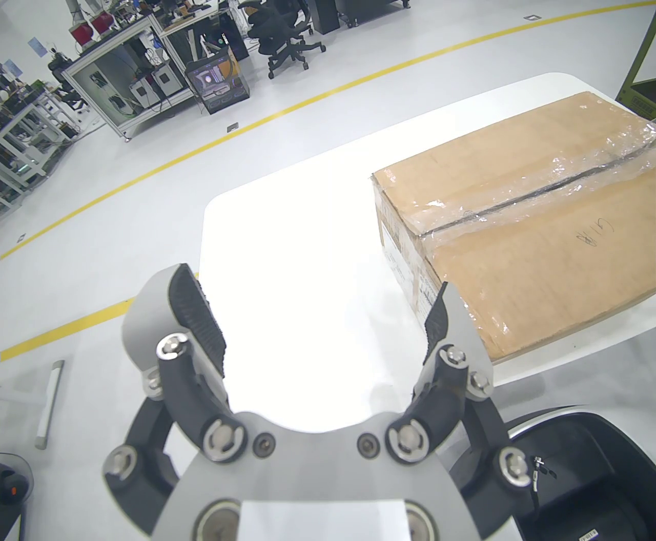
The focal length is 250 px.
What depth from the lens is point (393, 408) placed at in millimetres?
316

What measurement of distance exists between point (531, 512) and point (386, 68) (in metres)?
2.808

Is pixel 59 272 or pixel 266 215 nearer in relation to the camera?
pixel 266 215

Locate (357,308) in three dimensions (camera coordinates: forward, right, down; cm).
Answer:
(39.9, 6.3, 5.6)

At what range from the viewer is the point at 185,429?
64 mm

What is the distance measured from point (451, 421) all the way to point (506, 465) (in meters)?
0.018

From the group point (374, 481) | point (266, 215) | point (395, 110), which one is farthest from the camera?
point (395, 110)

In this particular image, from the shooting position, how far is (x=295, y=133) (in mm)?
1900

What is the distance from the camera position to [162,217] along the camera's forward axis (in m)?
1.832

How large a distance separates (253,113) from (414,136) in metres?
2.253

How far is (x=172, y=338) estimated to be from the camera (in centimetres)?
8.3

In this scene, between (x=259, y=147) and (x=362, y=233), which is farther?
(x=259, y=147)

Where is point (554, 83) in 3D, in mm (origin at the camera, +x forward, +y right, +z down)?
(527, 571, -461)

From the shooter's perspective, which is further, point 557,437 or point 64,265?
point 64,265

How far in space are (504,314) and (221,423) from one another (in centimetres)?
21.7

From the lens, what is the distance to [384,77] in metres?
1.975

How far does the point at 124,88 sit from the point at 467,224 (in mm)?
3957

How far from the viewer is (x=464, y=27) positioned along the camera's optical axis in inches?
83.20

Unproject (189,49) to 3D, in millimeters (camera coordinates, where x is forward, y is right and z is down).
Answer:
(2377, -1350, -2327)

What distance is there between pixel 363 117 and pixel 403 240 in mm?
1863

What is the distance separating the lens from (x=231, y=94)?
2478mm

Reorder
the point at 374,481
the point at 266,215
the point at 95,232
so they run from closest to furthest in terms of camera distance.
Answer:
1. the point at 374,481
2. the point at 266,215
3. the point at 95,232

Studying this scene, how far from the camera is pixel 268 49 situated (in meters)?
2.531
